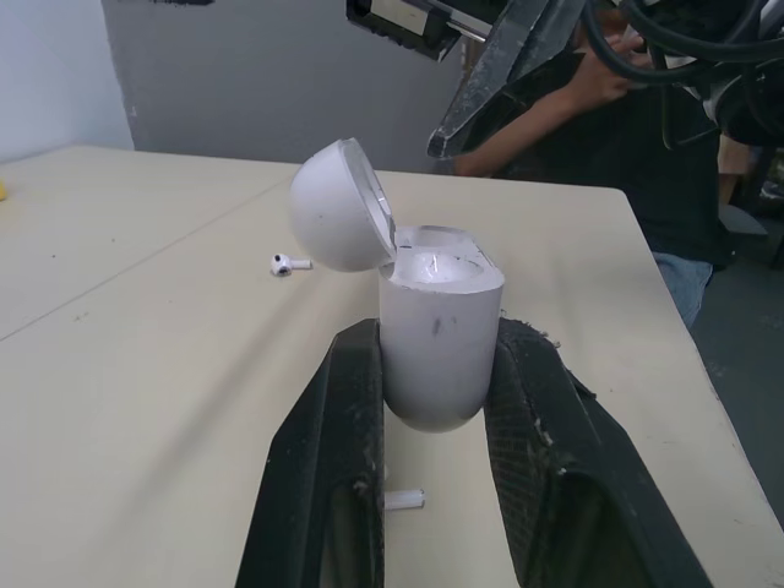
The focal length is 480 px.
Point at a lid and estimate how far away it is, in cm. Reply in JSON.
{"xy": [338, 207], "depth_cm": 7.3}
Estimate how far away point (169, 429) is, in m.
0.217
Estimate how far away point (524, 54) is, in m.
0.107
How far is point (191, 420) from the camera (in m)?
0.222
